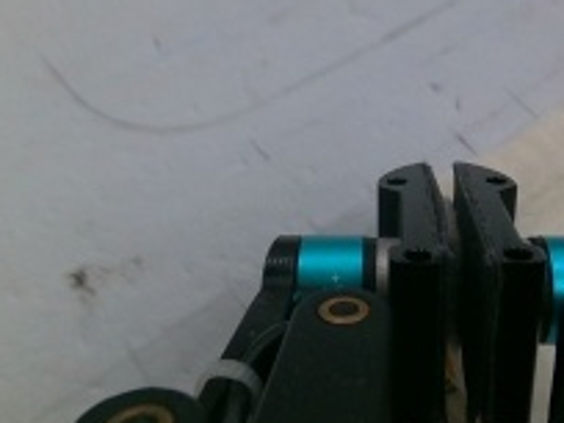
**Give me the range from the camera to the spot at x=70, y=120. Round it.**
5 inches.

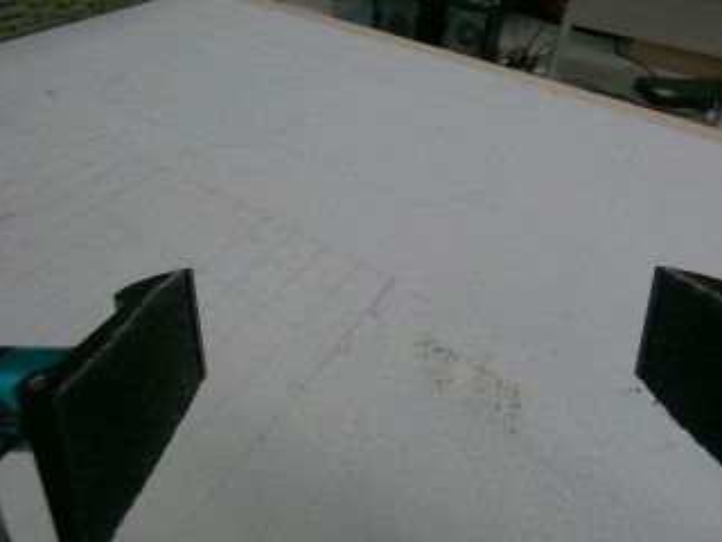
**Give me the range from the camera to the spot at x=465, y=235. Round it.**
10 inches.

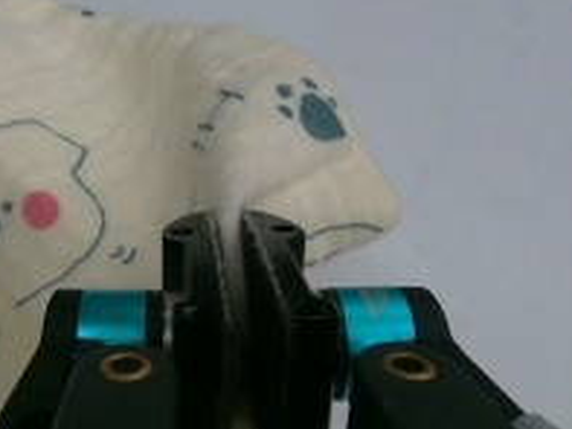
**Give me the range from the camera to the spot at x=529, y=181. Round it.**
9 inches.

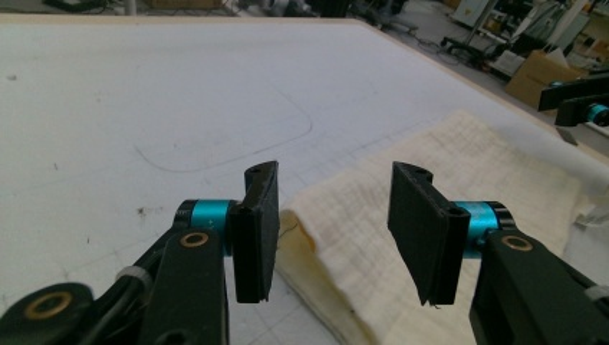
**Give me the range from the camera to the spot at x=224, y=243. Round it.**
3 inches.

